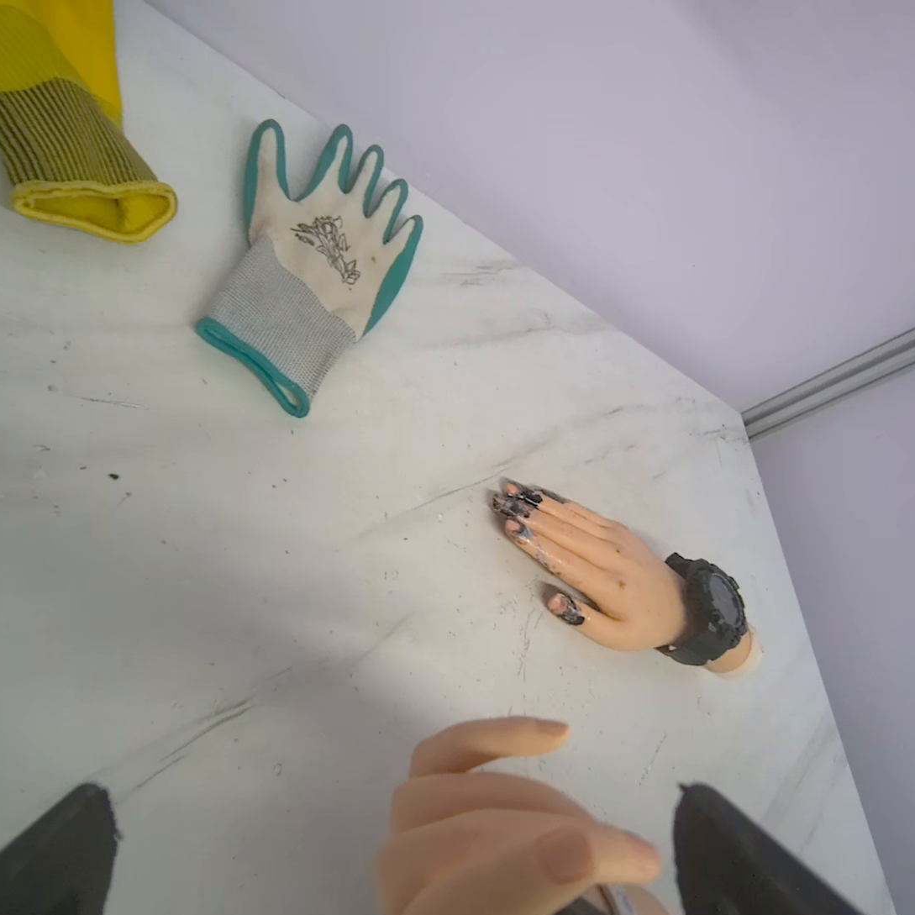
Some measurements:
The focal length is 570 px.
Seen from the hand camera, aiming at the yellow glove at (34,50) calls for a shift up.
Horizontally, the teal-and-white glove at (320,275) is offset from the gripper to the left.
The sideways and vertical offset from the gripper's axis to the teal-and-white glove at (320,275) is 5 cm to the left and 5 cm up.
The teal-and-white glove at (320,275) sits 34 cm from the camera.
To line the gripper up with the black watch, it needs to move 22 cm to the right.
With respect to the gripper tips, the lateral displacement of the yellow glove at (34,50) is 16 cm to the left.
